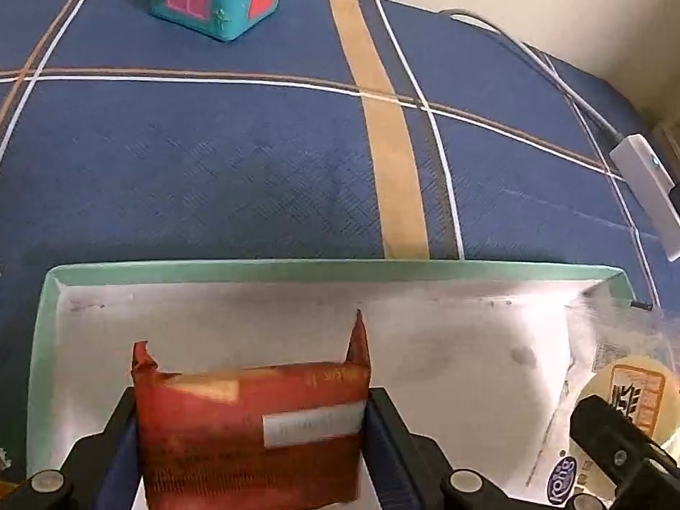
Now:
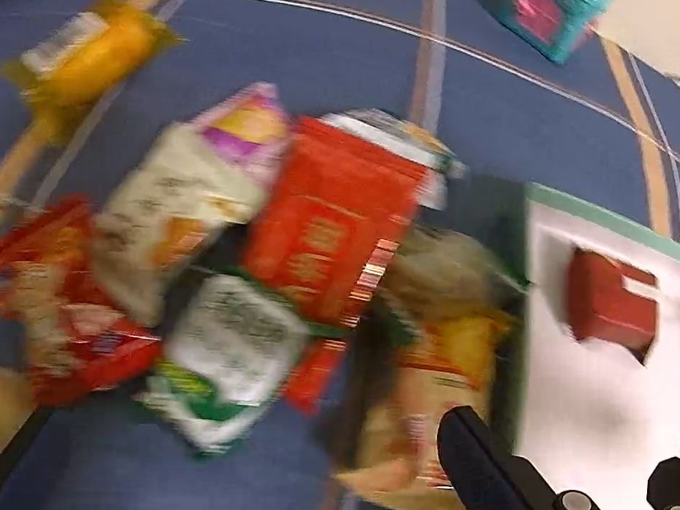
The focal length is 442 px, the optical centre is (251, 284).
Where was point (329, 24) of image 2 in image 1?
out of view
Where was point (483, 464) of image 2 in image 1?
on the gripper
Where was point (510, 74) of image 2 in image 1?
[135, 84]
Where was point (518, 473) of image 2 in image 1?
on the gripper
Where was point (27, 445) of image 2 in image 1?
on the gripper
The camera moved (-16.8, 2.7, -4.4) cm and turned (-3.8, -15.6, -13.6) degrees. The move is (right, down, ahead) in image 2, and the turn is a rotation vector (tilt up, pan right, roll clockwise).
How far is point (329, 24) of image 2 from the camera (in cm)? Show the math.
Match in image 1: out of view, so can't triangulate
Depth by eye ~ 27.5 cm
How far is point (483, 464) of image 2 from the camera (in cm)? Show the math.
Match in image 1: it moves with the camera, so can't triangulate
Depth by eye ~ 8.0 cm
